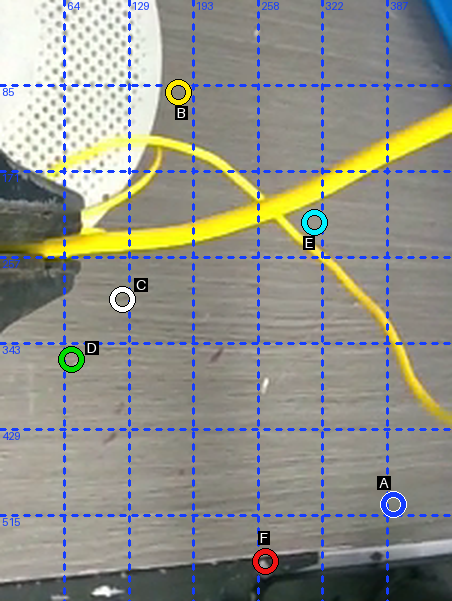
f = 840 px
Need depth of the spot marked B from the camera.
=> Roughly 435 millimeters
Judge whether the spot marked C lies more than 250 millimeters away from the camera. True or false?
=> True
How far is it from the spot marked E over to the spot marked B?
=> Roughly 110 millimeters
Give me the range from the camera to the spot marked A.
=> Roughly 523 millimeters
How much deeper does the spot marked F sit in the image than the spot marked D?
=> Roughly 64 millimeters
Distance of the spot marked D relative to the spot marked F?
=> Roughly 166 millimeters
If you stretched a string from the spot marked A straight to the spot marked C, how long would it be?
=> Roughly 219 millimeters
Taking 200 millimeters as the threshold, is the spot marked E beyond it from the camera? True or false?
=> True
